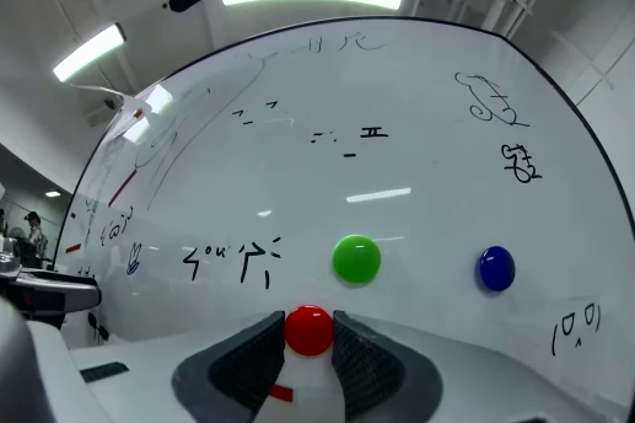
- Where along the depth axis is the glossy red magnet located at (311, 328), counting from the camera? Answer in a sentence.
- From where the picture was taken, the glossy red magnet located at (311, 328) is about 10.4 cm away.
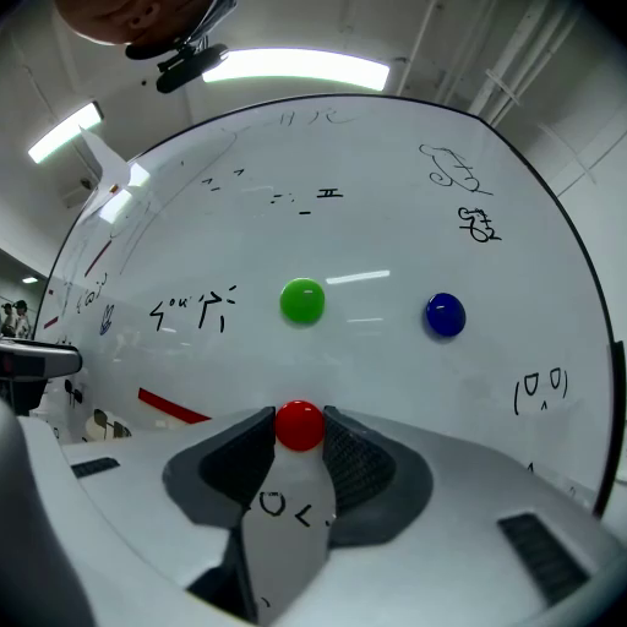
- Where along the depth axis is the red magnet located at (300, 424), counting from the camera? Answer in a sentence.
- From where the picture was taken, the red magnet located at (300, 424) is about 10.5 cm away.
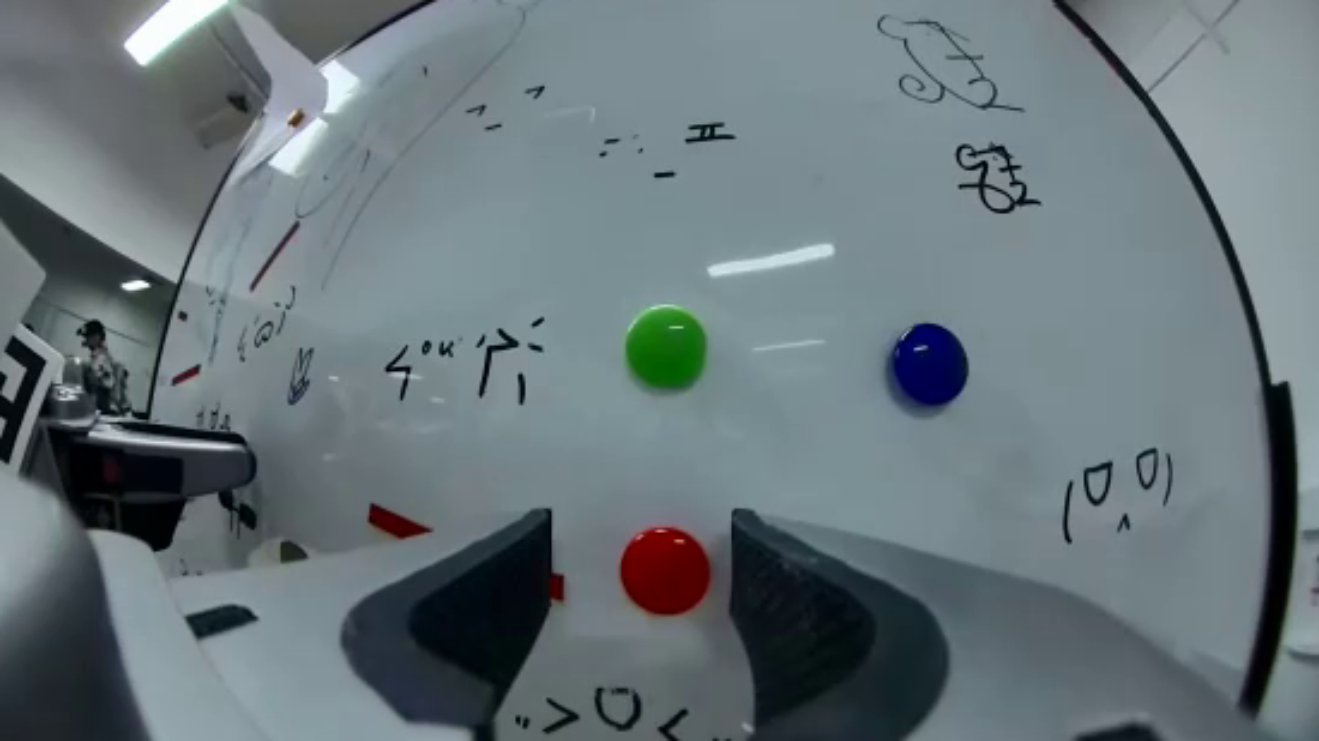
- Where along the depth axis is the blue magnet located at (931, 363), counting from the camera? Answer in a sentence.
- From where the picture was taken, the blue magnet located at (931, 363) is about 10.6 cm away.
